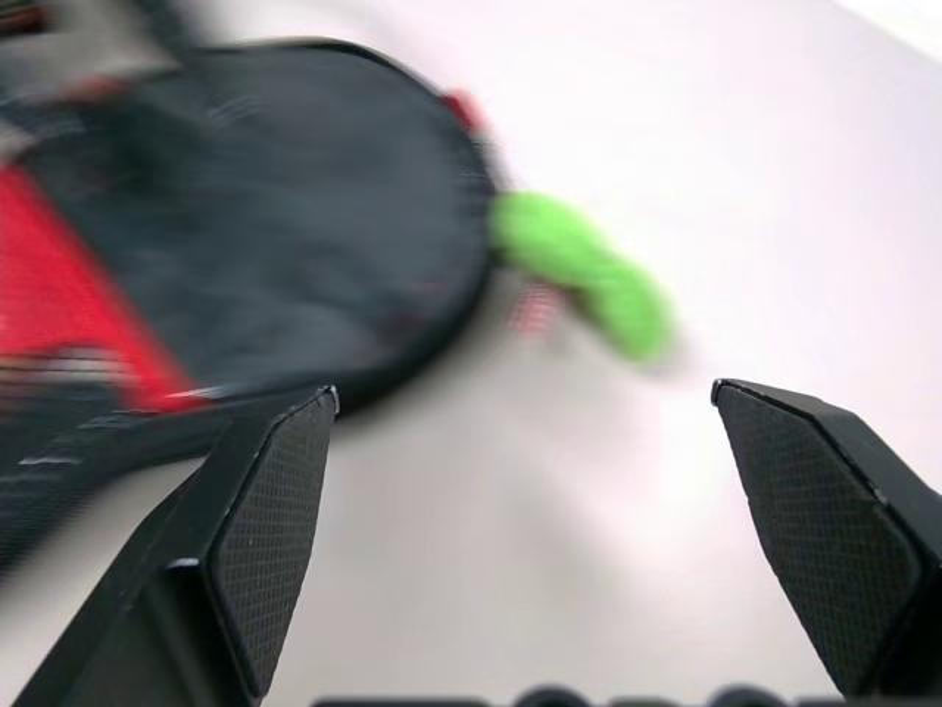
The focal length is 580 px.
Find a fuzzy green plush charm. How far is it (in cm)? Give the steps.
Pixel: (545, 236)
Edges: (498, 199), (667, 337)
Span in pixels = √((667 − 498)² + (337 − 199)²) = 218 px
True span ≈ 8.7 cm
Distance from the camera = focal length × true span / span in pixels = 580 × 8.7 / 218 = 23.1 cm
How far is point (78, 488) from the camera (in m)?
0.17
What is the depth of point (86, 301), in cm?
19.4
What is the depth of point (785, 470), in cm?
8.2
